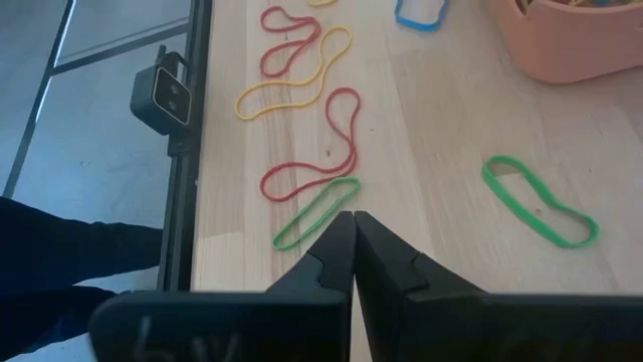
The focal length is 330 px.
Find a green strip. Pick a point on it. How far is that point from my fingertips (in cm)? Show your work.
Where the fingertips would meet: pixel (352, 235), depth ≈ 10.9 cm
Green strip: pixel (541, 227), depth ≈ 20.6 cm
Forward = object depth - fingertip depth = 20.6 - 10.9 = 9.7 cm
Right of the fingertips ≈ 12.9 cm
Down from the fingertips ≈ 1.2 cm
Straight-line distance = √(forward² + right² + down²) = √(9.7² + 12.9² + 1.2²) = 16.2 cm
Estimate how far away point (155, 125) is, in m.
0.289
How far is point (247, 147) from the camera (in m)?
0.294
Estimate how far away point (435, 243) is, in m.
0.220
